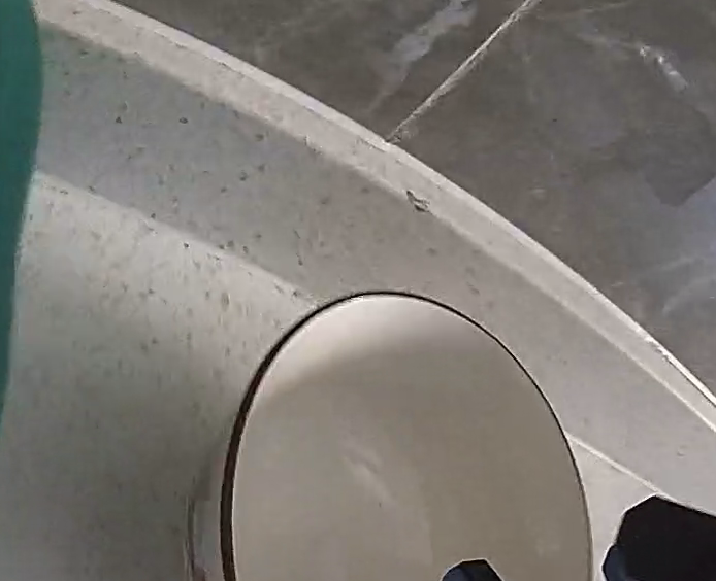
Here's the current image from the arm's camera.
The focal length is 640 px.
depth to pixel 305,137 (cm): 23
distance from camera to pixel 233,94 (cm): 22
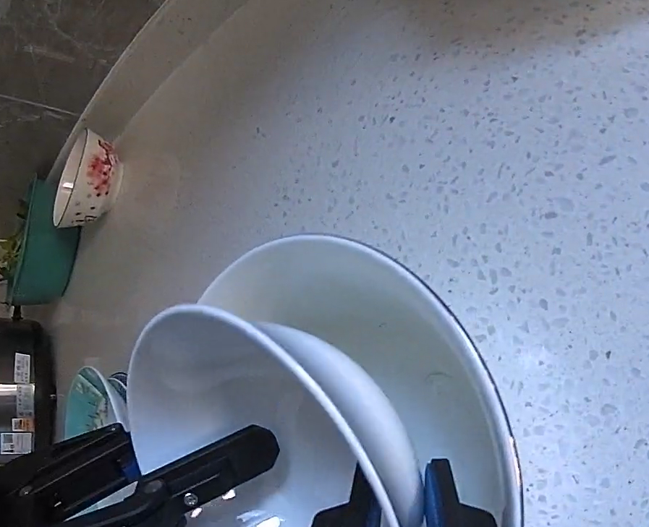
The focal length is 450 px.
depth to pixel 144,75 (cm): 43
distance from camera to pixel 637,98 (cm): 13
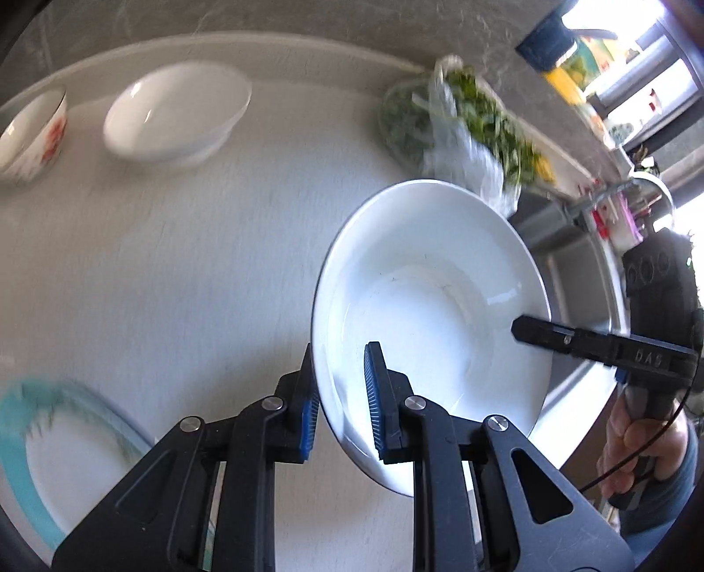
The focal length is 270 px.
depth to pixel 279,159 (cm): 24
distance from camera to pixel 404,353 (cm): 15
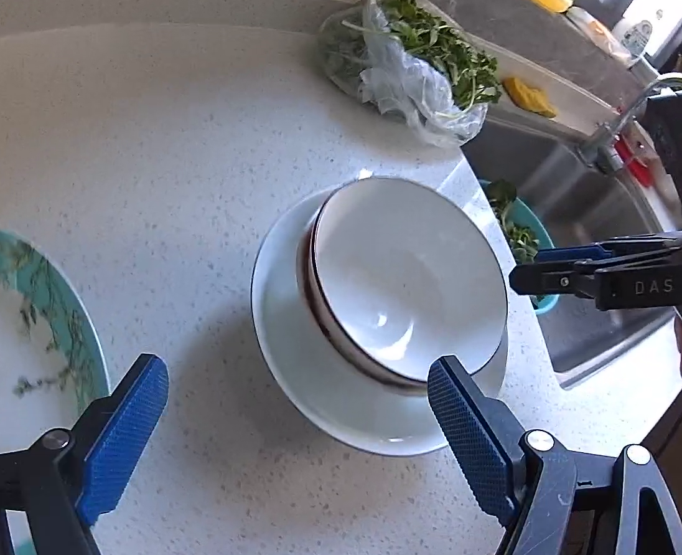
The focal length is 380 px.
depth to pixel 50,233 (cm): 24
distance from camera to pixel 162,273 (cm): 27
